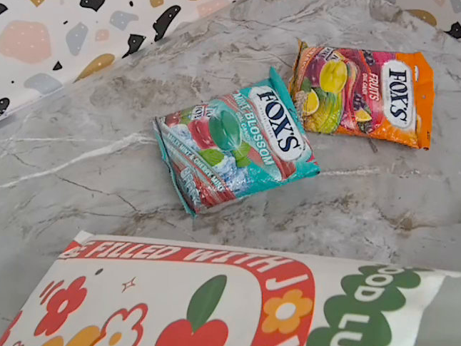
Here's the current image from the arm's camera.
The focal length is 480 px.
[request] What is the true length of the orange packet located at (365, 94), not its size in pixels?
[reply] ~16.0 cm.
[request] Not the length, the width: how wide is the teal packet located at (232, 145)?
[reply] ~14.3 cm.
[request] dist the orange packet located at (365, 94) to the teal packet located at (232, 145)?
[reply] ~16.1 cm.
